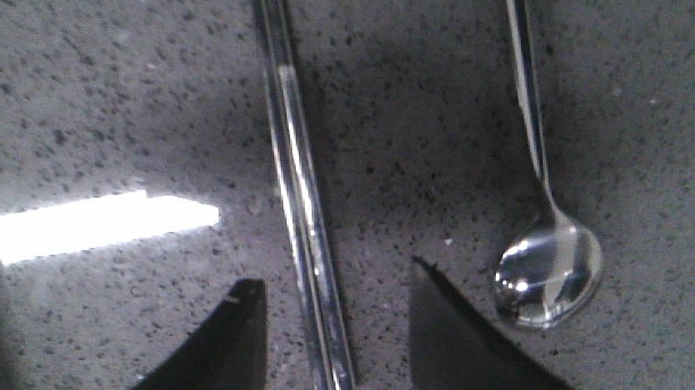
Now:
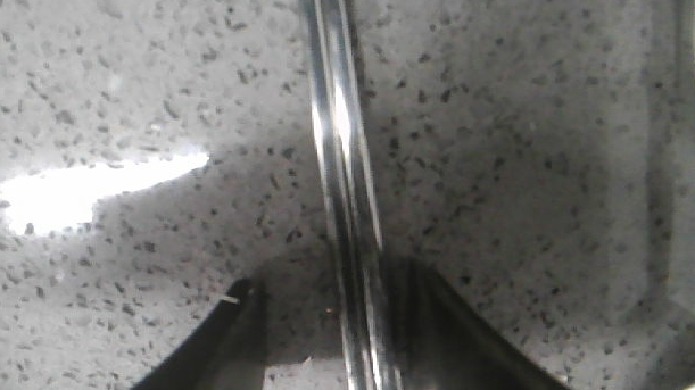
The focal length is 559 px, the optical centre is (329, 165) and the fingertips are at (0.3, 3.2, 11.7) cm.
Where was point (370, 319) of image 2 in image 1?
[303, 190]
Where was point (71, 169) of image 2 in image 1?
[91, 97]
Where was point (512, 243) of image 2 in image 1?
[400, 142]
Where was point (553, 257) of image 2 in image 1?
[429, 151]
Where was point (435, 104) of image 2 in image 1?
[341, 46]
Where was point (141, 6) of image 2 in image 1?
out of view
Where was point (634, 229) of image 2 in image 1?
[482, 129]
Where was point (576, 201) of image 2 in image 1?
[441, 111]
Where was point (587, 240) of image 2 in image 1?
[452, 138]
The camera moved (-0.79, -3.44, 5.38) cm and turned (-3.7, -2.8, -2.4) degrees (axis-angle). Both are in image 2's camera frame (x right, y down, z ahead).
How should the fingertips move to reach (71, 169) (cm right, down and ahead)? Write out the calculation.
In image 1: (91, 97)
Lens distortion: small
Corrected for the turn = (91, 97) rotated by (3.7, 2.8, 2.4) degrees = (124, 52)
Shift in y = 52 - 169 = -117 px
Pixels from centre = 52 - 165 = -113 px
Depth = (focal length * move down - pixels from centre * move ahead) / shift = (559 * (-3.44) - (-113) * 5.38) / (-117) = (-1922.96 - (-607.94)) / (-117) = -1315.02 / (-117) = 11.2 cm
Right of the camera = (x - centre x) * depth / focal length = (71 - 329) * 11.2 / 559 = -5.2 cm
Down from the camera = (y - centre y) * depth / focal length = (169 - 165) * 11.2 / 559 = 0.1 cm
Offset = (right, down, depth) - fingertips = (-5.2, 0.1, 11.2) - (0.3, 3.2, 11.7) = (-5.5, -3.1, -0.5) cm
Would closing now pinch that exact spot? no
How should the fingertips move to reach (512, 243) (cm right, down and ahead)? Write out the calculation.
In image 1: (400, 142)
Lens distortion: small
Corrected for the turn = (400, 142) rotated by (3.7, 2.8, 2.4) degrees = (430, 109)
Shift in y = 109 - 243 = -134 px
Pixels from centre = 109 - 165 = -56 px
Depth = (focal length * move down - pixels from centre * move ahead) / shift = (559 * (-3.44) - (-56) * 5.38) / (-134) = (-1922.96 - (-301.28)) / (-134) = -1621.68 / (-134) = 12.1 cm
Right of the camera = (x - centre x) * depth / focal length = (512 - 329) * 12.1 / 559 = 4.0 cm
Down from the camera = (y - centre y) * depth / focal length = (243 - 165) * 12.1 / 559 = 1.7 cm
Offset = (right, down, depth) - fingertips = (4.0, 1.7, 12.1) - (0.3, 3.2, 11.7) = (3.7, -1.5, 0.4) cm
Would closing now pinch that exact spot? maybe
